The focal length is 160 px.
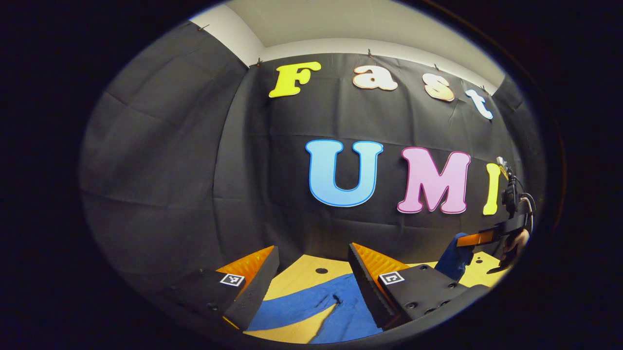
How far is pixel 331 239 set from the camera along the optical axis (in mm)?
684

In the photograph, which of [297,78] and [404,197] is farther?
[297,78]

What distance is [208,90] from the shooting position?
1.980ft

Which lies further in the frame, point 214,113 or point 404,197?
point 214,113

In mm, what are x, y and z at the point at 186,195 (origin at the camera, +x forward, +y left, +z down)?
(555, 591, 96)

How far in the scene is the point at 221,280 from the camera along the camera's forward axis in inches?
2.40

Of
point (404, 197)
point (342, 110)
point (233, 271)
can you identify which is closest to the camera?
point (233, 271)

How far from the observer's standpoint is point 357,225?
0.637 meters

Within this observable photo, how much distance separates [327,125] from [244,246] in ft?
2.749

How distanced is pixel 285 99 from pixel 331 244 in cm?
87.1

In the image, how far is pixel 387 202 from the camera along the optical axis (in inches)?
23.06

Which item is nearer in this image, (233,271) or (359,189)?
(233,271)

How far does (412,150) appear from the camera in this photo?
1.795 ft

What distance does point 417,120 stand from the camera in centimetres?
53.6

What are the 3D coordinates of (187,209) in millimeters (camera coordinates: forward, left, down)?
(552, 592, 170)

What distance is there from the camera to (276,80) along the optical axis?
75.3cm

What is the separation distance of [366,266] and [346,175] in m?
0.571

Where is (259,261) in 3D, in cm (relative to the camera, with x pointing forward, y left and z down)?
(10.6, 4.3, 7.8)

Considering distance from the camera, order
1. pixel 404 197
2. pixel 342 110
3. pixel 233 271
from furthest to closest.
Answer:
pixel 342 110 > pixel 404 197 > pixel 233 271

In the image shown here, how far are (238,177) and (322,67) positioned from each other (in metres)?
0.852

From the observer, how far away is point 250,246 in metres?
0.753

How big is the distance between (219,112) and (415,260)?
130.5cm

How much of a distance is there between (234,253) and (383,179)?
2.858 ft
